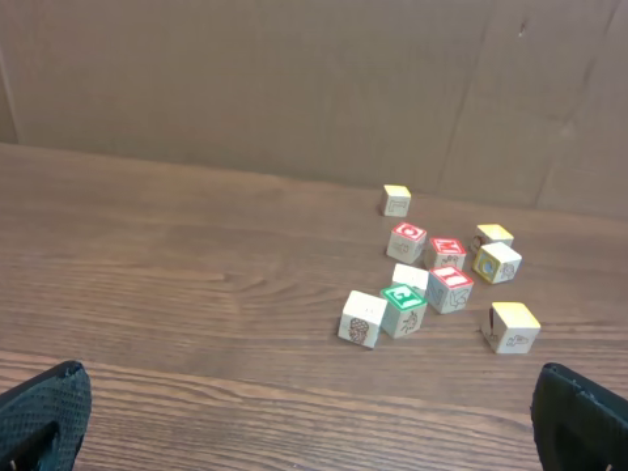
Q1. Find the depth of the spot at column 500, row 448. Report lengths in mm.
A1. around 277 mm

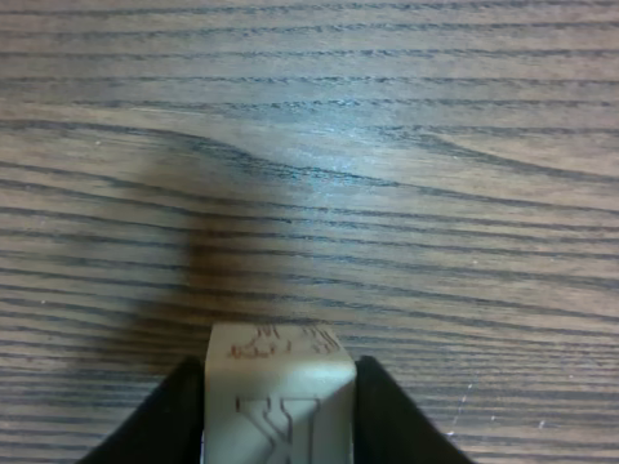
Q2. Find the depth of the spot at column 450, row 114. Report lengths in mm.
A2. around 122 mm

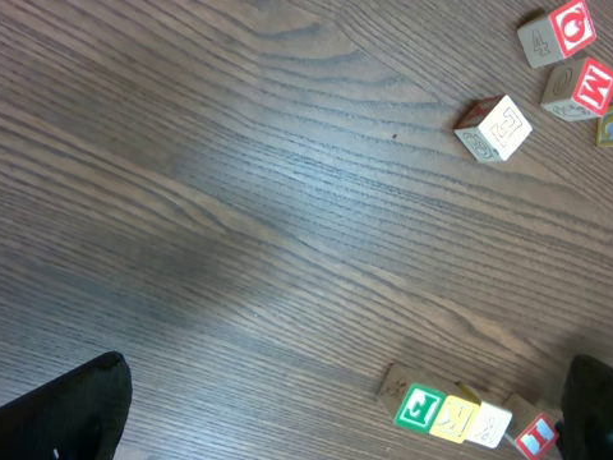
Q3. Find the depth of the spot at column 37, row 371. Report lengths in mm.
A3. around 244 mm

